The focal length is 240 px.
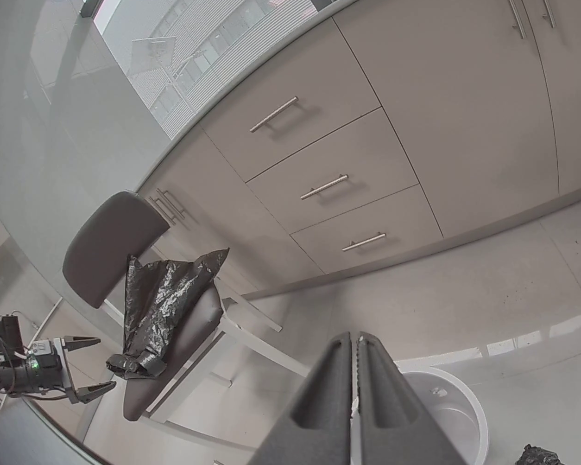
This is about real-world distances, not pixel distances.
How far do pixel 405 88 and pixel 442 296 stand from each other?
595mm

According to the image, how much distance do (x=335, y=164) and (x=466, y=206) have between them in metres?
0.379

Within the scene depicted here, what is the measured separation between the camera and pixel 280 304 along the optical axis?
3.793 feet

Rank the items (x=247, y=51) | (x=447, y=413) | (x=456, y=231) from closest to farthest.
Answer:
(x=447, y=413) < (x=456, y=231) < (x=247, y=51)

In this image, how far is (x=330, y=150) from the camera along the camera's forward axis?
566 mm

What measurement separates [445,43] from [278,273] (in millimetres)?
931

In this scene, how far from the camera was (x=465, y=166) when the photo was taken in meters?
0.463

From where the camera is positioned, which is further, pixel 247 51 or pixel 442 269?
pixel 247 51

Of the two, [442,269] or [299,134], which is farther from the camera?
[442,269]

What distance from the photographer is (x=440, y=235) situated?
0.625m

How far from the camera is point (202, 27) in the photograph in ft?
2.943

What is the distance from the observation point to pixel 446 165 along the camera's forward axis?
1.583 feet

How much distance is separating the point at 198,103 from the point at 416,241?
1.252 meters

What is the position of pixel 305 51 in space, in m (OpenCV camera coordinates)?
(0.013, -0.378, 0.429)

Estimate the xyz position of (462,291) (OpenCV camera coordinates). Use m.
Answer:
(0.494, 0.189, 0.581)

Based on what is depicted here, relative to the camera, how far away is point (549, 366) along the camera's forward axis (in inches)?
11.47

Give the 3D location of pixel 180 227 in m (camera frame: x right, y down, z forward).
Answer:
(-0.465, -0.014, 1.005)

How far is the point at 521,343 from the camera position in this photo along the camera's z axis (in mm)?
371

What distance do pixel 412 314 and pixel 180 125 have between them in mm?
1501

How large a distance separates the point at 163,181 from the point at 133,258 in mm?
296

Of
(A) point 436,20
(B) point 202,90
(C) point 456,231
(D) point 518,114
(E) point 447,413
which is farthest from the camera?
(B) point 202,90

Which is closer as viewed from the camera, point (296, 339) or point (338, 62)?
point (338, 62)

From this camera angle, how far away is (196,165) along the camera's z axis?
74.8 cm
